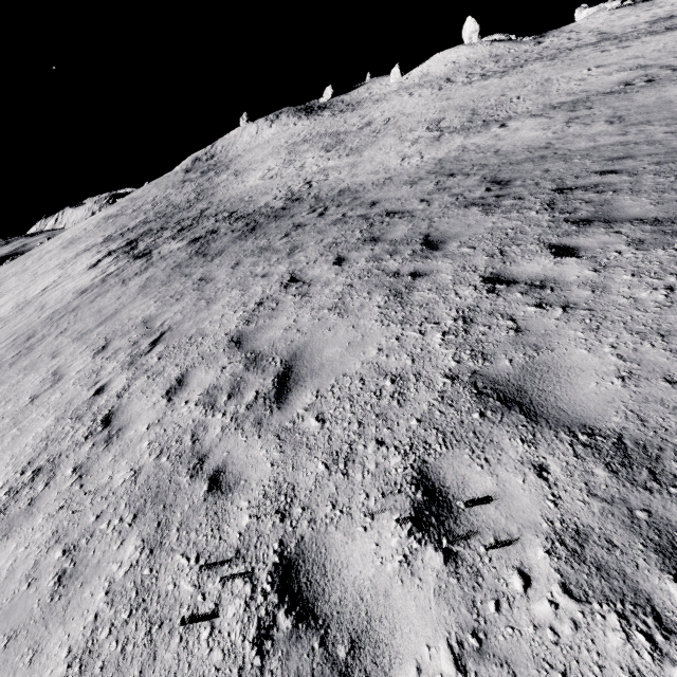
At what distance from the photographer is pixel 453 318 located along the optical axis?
13.4 feet

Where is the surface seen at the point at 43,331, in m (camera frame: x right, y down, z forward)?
(-9.87, -0.23, 11.34)

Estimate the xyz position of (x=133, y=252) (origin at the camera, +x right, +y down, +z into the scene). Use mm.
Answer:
(-11621, -4895, 19219)

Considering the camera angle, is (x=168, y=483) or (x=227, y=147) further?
(x=227, y=147)

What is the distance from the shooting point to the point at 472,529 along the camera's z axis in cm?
212

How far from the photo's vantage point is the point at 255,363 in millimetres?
4809

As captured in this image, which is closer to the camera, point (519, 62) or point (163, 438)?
point (163, 438)

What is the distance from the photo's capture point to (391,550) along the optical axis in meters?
2.18

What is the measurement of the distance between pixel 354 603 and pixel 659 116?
574 inches

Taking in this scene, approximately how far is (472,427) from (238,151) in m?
68.1

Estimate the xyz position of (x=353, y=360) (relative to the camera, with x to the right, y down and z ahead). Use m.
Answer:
(0.18, 0.26, 4.07)

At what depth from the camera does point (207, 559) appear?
2.60 meters

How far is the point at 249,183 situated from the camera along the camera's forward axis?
34469mm

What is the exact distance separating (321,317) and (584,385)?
3.49m

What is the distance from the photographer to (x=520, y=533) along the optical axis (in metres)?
2.01

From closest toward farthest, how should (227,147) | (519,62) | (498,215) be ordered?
(498,215) < (519,62) < (227,147)

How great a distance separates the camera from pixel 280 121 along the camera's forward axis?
211 ft

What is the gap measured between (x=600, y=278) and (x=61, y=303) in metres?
18.0

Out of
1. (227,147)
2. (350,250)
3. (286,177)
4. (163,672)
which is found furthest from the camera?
(227,147)

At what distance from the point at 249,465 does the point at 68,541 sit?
187 centimetres

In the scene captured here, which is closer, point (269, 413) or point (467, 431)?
point (467, 431)

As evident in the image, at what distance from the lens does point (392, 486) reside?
254cm

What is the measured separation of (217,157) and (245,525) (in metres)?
72.2
